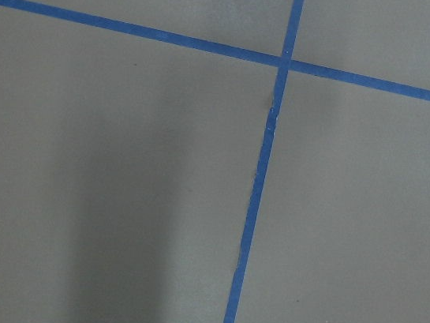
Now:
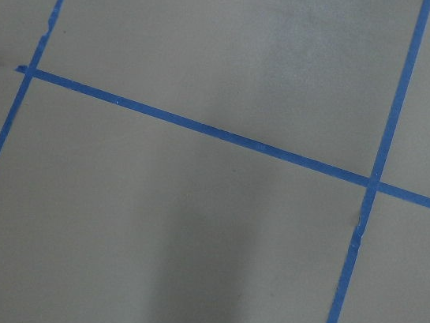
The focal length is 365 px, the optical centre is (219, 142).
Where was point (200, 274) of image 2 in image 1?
[111, 180]
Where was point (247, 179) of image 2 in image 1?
[151, 73]
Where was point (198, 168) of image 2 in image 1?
[95, 66]
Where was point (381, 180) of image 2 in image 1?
[292, 58]
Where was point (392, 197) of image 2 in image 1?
[304, 75]
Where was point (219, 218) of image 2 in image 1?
[125, 118]
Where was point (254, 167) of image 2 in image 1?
[157, 59]
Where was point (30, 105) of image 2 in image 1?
out of view
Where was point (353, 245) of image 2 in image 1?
[268, 128]
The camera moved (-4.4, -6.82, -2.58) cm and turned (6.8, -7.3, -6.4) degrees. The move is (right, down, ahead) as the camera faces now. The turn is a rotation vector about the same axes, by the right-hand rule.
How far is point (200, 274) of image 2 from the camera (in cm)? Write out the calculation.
Match in image 1: (111, 180)
Lens distortion: small
With the camera's turn undone = (111, 180) rotated by (-6.8, 7.3, 6.4) degrees = (153, 213)
Parallax in y = 213 - 274 = -61 px
Pixels from centre = 213 - 142 = 71 px
Depth = (focal length * move down - pixels from centre * move ahead) / parallax = (365 * (-6.82) - 71 * (-2.58)) / (-61) = (-2489.3 - (-183.18)) / (-61) = -2306.12 / (-61) = 37.8 cm
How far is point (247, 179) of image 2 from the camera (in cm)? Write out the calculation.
Match in image 1: (151, 73)
Lens distortion: small
With the camera's turn undone = (151, 73) rotated by (-6.8, 7.3, 6.4) degrees = (204, 113)
Parallax in y = 113 - 179 = -66 px
Pixels from centre = 113 - 142 = -29 px
Depth = (focal length * move down - pixels from centre * move ahead) / parallax = (365 * (-6.82) - (-29) * (-2.58)) / (-66) = (-2489.3 - 74.82) / (-66) = -2564.12 / (-66) = 38.9 cm
